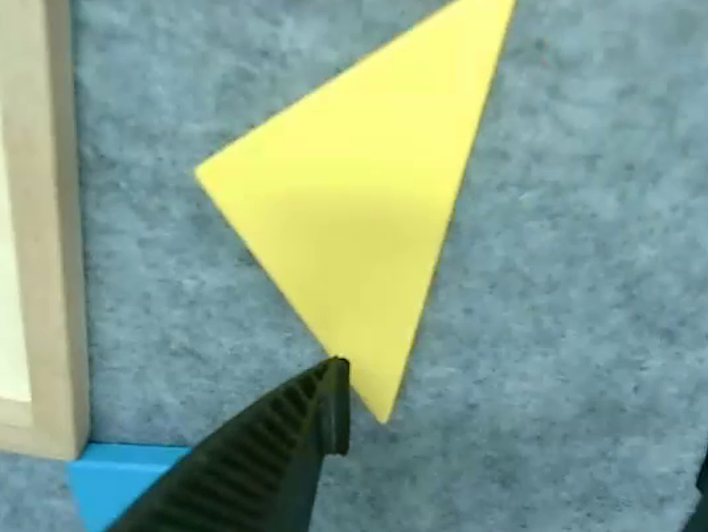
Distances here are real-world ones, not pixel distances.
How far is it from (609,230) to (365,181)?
5.1cm

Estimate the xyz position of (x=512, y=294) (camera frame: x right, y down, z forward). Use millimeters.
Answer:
(34, 6, 127)

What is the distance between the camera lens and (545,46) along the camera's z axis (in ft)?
0.345

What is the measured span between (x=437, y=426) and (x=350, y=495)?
0.032 m

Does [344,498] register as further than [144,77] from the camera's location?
Yes

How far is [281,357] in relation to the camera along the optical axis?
14.0 centimetres

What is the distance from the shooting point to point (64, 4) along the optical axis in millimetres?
107

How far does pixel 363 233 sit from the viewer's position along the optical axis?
118 mm

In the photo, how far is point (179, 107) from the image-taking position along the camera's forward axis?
0.381 ft

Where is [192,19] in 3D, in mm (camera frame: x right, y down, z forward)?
(-29, -44, 109)

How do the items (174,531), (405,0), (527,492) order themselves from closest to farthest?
(174,531)
(405,0)
(527,492)

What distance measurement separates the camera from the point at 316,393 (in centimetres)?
11.1

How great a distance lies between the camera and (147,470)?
5.74 inches

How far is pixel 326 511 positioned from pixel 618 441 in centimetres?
7.7

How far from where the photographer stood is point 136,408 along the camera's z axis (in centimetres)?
14.9

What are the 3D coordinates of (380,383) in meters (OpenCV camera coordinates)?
(0.006, 0.026, 0.134)

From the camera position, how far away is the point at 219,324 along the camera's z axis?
137 mm

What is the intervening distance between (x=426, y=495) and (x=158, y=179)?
0.102m

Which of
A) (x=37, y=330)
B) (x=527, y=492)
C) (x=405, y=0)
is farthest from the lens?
(x=527, y=492)

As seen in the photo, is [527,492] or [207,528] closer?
[207,528]

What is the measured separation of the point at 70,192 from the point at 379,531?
0.114 meters

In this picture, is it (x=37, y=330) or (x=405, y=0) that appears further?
(x=37, y=330)

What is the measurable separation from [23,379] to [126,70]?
78 millimetres
